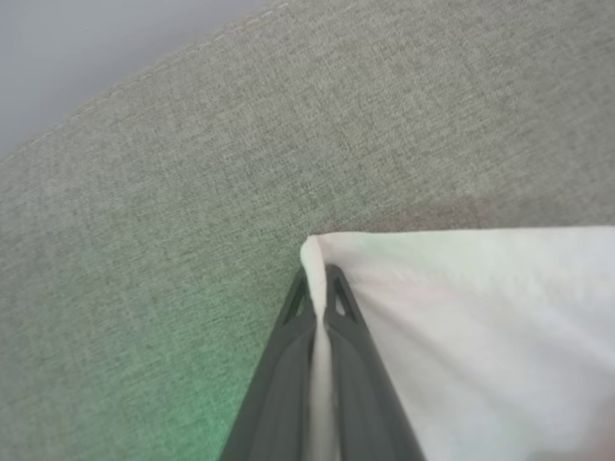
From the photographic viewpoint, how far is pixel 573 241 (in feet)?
0.275

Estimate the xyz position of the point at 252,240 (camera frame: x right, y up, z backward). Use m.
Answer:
(-0.017, -0.003, -0.101)

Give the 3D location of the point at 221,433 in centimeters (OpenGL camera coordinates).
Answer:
(-2.7, -6.4, -10.1)

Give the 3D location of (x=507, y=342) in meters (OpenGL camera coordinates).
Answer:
(0.057, -0.032, -0.086)

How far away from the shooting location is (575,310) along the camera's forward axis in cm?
8.2

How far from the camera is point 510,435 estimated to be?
0.279 ft

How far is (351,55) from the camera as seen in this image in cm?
10.3

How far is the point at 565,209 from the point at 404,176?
0.157 feet

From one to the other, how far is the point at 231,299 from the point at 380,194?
57mm

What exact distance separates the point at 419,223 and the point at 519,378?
0.170ft

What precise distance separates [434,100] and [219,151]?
7.1 centimetres

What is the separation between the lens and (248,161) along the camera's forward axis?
0.103 m

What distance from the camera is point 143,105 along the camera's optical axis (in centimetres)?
11.4

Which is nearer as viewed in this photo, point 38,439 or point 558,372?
point 558,372

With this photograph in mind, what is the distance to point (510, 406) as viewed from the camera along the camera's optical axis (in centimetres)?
8.5

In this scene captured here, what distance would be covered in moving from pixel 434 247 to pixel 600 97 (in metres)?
0.069

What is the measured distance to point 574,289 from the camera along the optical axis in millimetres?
82

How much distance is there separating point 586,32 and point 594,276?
0.251 feet

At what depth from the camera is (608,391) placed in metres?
0.081
